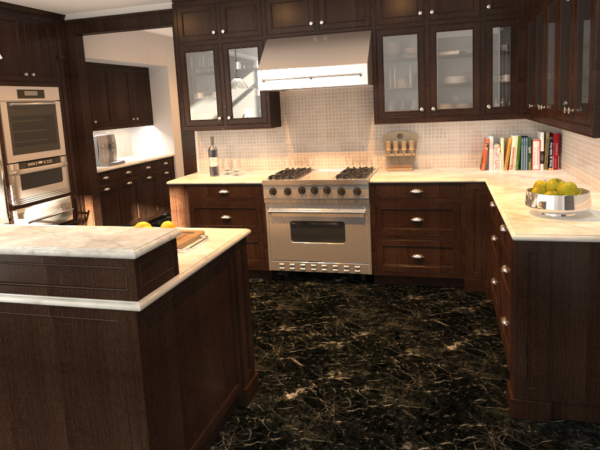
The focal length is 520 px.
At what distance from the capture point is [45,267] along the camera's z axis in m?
1.89

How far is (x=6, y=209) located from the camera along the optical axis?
184 inches

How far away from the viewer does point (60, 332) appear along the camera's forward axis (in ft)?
6.35

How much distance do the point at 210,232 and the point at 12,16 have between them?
3515mm

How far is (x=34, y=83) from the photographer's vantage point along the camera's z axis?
16.2 ft

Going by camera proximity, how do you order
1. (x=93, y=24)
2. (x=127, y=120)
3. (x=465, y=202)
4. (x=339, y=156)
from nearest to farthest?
(x=465, y=202), (x=339, y=156), (x=93, y=24), (x=127, y=120)

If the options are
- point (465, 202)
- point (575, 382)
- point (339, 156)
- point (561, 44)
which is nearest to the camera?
point (575, 382)

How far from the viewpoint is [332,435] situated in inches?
100

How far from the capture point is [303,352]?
3350mm

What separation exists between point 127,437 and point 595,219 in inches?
91.1

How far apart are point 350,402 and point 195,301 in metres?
1.07

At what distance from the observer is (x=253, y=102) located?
465cm

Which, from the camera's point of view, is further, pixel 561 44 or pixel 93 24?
pixel 93 24

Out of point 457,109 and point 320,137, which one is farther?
point 320,137

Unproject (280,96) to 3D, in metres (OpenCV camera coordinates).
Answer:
(-0.19, -1.23, 4.86)

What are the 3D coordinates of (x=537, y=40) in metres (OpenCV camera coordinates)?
(1.64, -1.27, 3.48)

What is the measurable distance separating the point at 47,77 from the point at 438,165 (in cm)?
393

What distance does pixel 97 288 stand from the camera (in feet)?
6.03

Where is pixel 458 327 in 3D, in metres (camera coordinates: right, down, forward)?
(1.07, 0.69, 3.59)

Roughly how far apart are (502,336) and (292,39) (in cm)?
288

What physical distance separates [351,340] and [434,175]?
158 centimetres

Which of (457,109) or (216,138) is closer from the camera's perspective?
(457,109)

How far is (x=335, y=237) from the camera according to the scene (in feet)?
14.5
